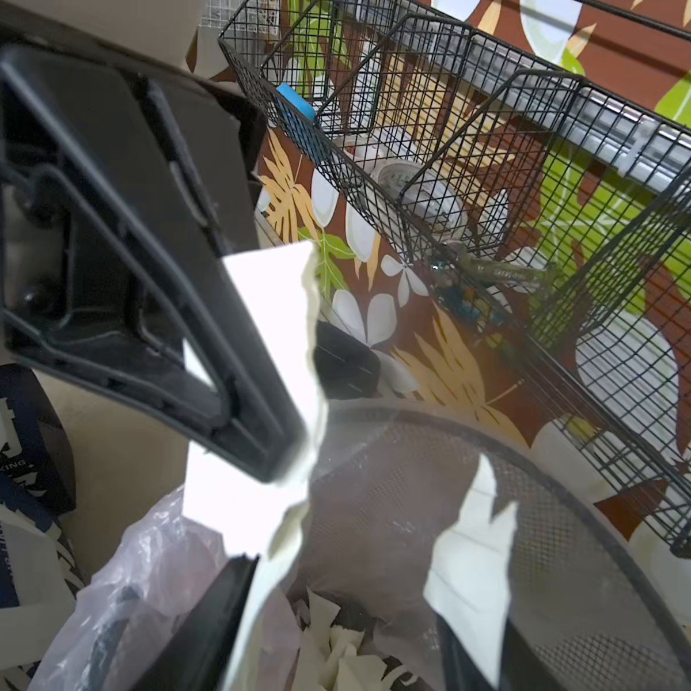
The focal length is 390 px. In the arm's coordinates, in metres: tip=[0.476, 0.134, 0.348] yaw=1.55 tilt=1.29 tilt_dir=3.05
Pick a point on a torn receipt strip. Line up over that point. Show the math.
Torn receipt strip: pixel (293, 334)
Spot straight below the gripper: (276, 676)
Offset right in the picture ~ -0.023 m (measured parallel to the ground, though from here the point appears right of the landing spot)
Offset up in the picture ~ 0.017 m
Picture right, in the arm's axes = (cos(yaw), sin(yaw)) = (cos(1.55), sin(1.55)) = (0.021, 1.000)
Picture up, in the arm's axes = (-sin(yaw), cos(yaw)) = (-1.000, 0.021)
Move = offset right * picture right + offset up * picture up = -0.023 * (0.021, 1.000) + 0.017 * (-1.000, 0.021) = (-0.017, -0.023) m
New position = tip + move = (0.476, 0.134) + (-0.017, -0.023) = (0.459, 0.111) m
Length of the move = sqrt((-0.017)**2 + (-0.023)**2) = 0.029 m
Lined up before moving (within 0.02 m)? 0.029 >= 0.02, so no
